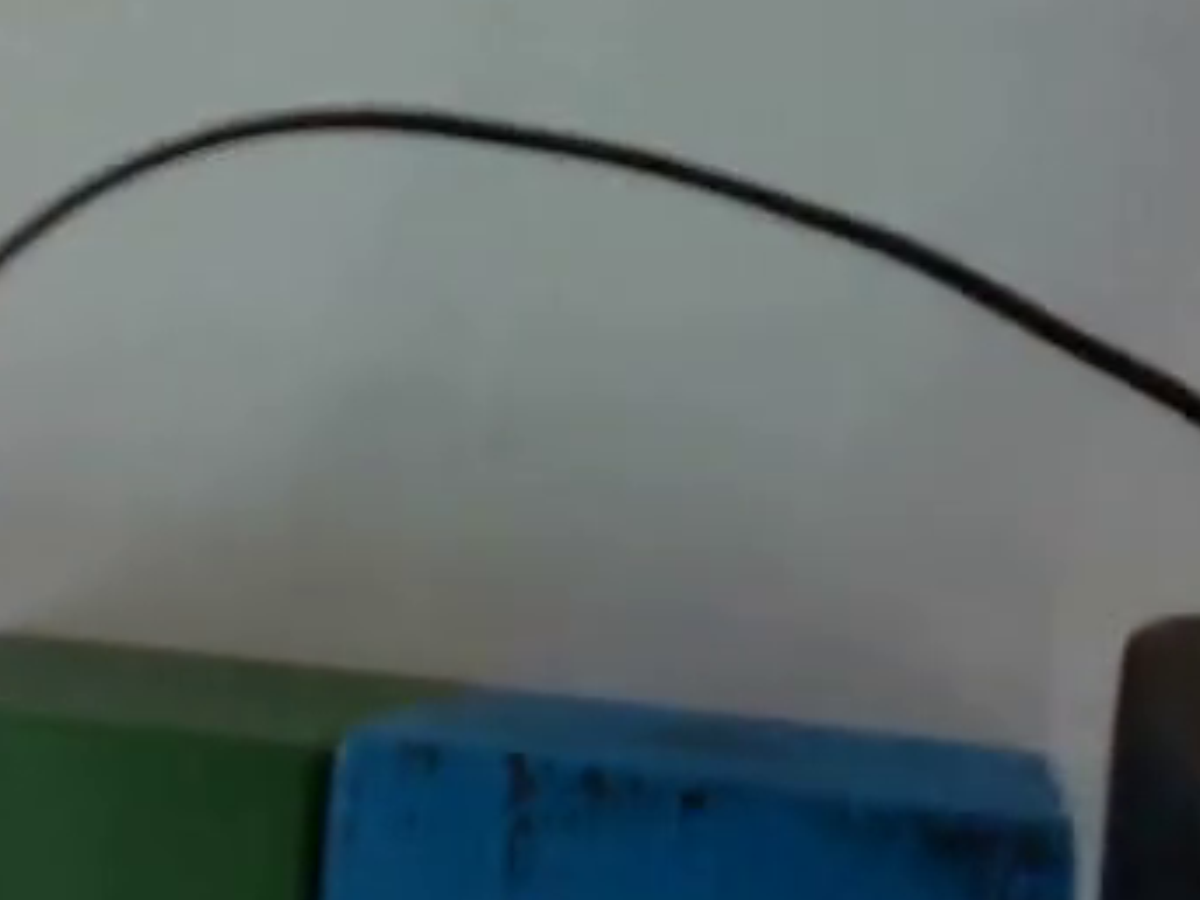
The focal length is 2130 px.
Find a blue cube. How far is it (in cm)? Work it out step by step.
Position in the image: (509, 835)
Edges: (330, 835), (1068, 835)
Span in the image = 1068 - 330 = 738 px
Physical span ≈ 4.9 cm
Distance from the camera = focal length × physical span / span in the image = 2130 × 4.9 / 738 = 14.1 cm
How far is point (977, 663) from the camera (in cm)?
19.1
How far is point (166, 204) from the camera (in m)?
0.21
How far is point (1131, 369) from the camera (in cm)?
19.1
